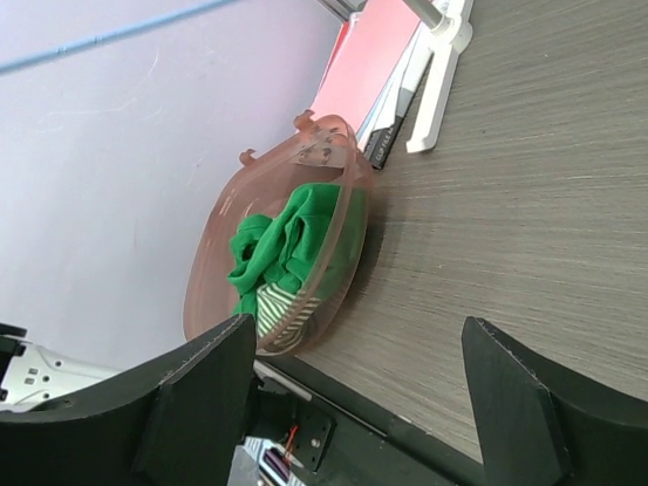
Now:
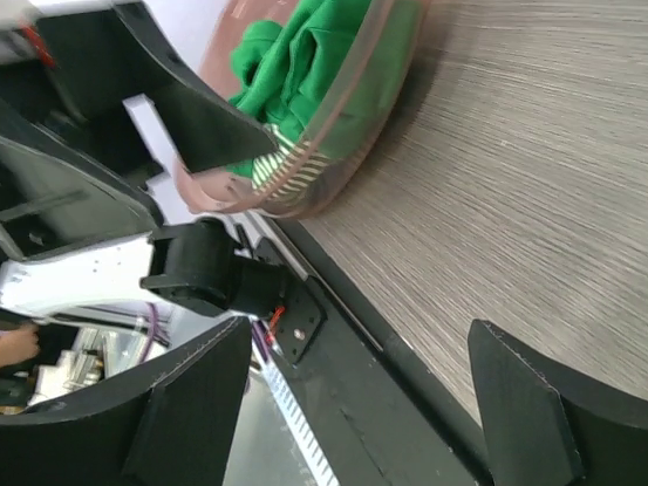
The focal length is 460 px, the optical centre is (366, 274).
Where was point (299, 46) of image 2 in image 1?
[292, 227]
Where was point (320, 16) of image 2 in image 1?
[305, 207]
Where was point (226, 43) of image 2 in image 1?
[215, 233]
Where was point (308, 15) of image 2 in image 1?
[297, 208]
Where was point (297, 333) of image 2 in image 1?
[313, 442]
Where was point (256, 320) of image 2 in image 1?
[272, 447]
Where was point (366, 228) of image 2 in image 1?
[354, 346]
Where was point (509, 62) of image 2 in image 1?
[431, 217]
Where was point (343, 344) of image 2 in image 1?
[355, 439]
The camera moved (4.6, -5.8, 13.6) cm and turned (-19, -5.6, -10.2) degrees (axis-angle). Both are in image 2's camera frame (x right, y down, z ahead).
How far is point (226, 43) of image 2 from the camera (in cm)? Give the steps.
In image 1: (215, 233)
Lens distortion: small
Without the rotation = (215, 233) rotated by (19, 5.6, 10.2) degrees = (276, 47)
Disparity in x = 276 - 226 = 50 px
Pixels from centre = 276 - 366 = -90 px
Depth = (focal length * move right - pixels from centre * move ahead) / disparity = (460 * 4.6 - (-90) * 13.6) / 50 = (2116 - (-1224)) / 50 = 3340 / 50 = 66.8 cm
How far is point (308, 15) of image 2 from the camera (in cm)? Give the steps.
In image 1: (297, 208)
Lens distortion: small
Without the rotation = (297, 208) rotated by (19, 5.6, 10.2) degrees = (366, 31)
Disparity in x = 366 - 308 = 58 px
Pixels from centre = 366 - 366 = 0 px
Depth = (focal length * move right - pixels from centre * move ahead) / disparity = (460 * 4.6 - 0 * 13.6) / 58 = (2116 - 0) / 58 = 2116 / 58 = 36.5 cm
